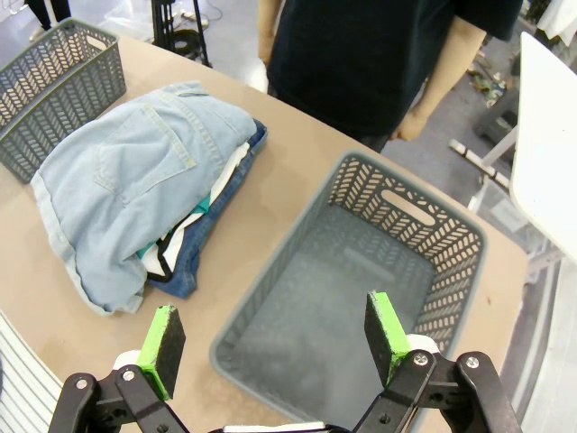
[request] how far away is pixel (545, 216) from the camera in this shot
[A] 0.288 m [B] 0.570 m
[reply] B
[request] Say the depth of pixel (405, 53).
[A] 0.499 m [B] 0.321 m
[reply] A
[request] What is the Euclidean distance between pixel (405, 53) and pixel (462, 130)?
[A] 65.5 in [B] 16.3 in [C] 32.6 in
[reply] A
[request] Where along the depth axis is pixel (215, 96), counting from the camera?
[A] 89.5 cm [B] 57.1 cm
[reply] B
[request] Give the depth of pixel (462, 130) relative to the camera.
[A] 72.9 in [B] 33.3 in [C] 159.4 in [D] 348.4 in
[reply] A
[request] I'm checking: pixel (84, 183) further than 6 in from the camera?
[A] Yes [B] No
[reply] A
